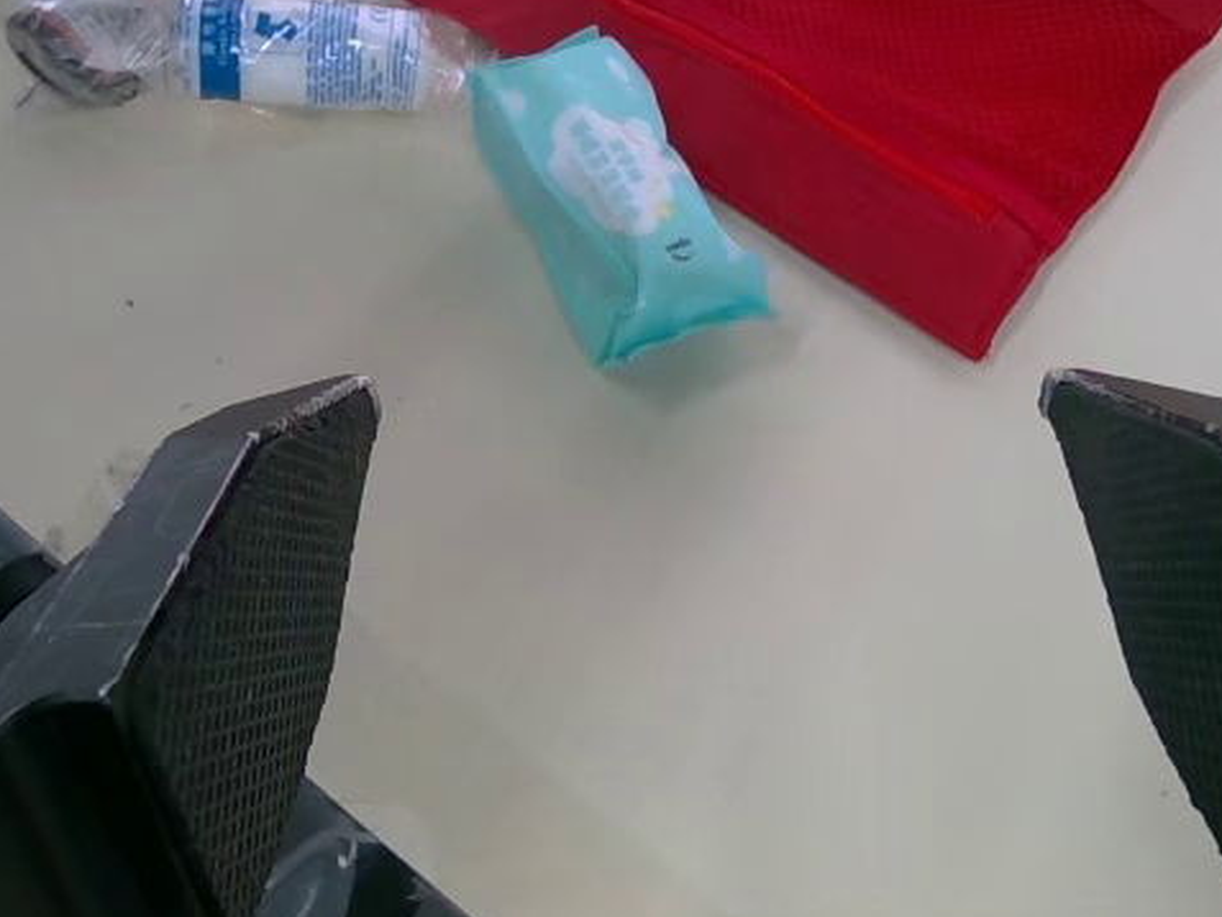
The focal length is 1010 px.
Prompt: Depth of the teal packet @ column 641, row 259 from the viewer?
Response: 23.0 cm

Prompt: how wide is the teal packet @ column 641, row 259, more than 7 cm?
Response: No

